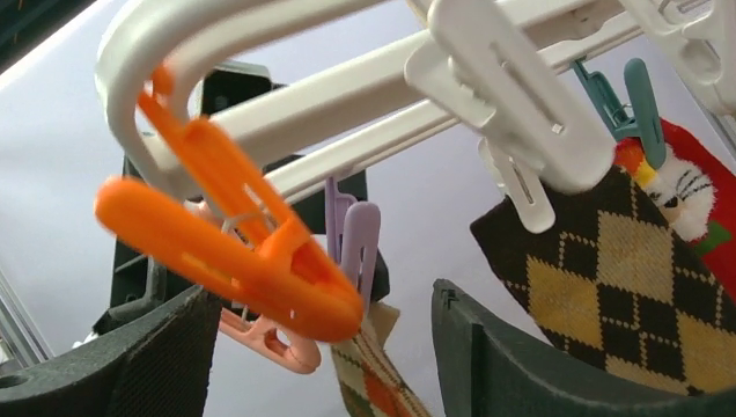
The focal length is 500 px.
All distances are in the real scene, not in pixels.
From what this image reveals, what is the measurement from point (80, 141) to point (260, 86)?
0.582m

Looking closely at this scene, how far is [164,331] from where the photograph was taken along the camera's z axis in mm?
100

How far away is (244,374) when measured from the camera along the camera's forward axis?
741mm

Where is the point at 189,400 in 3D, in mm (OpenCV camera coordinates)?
(-43, 46, 115)

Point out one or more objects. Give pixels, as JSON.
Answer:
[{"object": "orange clip", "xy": [232, 240]}]

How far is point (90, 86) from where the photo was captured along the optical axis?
74.3 centimetres

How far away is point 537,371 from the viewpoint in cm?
8.0

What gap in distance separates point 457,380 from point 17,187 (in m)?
0.863

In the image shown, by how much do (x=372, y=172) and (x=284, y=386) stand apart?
0.347 metres

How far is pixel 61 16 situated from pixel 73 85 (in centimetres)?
193.3

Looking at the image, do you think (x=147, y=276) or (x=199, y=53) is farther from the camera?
(x=147, y=276)

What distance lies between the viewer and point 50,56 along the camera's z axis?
0.747m

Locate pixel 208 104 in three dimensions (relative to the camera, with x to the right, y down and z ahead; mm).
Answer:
(-97, -63, 301)

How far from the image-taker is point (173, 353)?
105 mm

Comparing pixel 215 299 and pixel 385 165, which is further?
pixel 385 165

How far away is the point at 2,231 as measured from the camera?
0.759 metres

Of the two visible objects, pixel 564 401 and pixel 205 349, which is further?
pixel 205 349

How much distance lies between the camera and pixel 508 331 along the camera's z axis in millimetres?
102
